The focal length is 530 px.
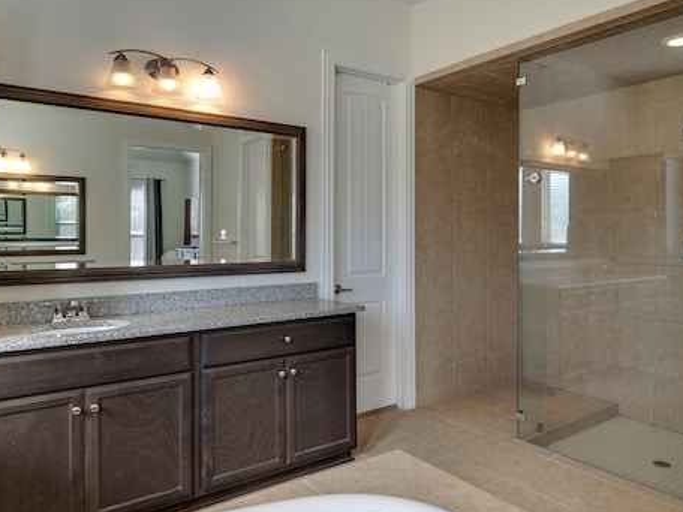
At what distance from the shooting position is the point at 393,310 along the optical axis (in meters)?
3.76

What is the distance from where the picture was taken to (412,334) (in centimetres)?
377

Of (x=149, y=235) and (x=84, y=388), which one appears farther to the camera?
(x=149, y=235)

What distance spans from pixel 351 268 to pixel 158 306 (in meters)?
1.26

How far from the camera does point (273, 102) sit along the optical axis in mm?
3150

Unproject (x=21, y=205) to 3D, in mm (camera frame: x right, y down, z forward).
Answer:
(-1409, -226, 2501)

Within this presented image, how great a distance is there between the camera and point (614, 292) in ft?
10.9

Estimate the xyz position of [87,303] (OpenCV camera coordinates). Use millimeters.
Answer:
(-1177, 218, 2623)

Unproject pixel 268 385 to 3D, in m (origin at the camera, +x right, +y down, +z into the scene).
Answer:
(-0.34, 0.61, 2.60)

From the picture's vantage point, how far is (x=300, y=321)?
2.70 metres

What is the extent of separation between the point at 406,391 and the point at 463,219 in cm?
134

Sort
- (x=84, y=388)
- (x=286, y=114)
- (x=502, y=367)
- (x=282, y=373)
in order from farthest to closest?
(x=502, y=367), (x=286, y=114), (x=282, y=373), (x=84, y=388)

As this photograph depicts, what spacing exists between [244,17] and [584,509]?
3065 millimetres

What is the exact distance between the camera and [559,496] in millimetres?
2492

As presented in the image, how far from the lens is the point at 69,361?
214cm

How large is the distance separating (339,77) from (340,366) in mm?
1868

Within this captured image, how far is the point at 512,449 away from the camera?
9.98 ft

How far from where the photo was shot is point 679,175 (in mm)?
3039

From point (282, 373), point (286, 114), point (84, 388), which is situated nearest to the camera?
point (84, 388)

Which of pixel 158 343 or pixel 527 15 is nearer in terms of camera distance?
pixel 158 343

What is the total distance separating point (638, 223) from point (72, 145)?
3.23 meters

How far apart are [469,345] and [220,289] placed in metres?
2.05

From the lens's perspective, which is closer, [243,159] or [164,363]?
[164,363]
